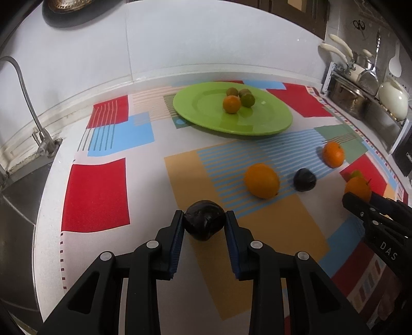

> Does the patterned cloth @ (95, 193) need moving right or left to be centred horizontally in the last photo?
right
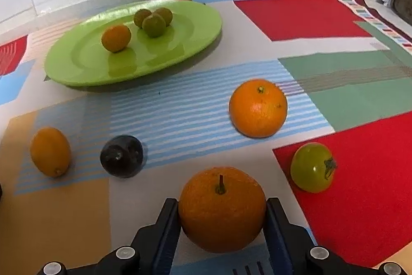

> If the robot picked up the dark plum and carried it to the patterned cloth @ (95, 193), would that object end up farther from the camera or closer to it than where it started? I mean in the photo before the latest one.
farther
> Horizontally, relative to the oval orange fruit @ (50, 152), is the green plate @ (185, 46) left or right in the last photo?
right
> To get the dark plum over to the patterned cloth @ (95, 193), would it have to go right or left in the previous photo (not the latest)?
left
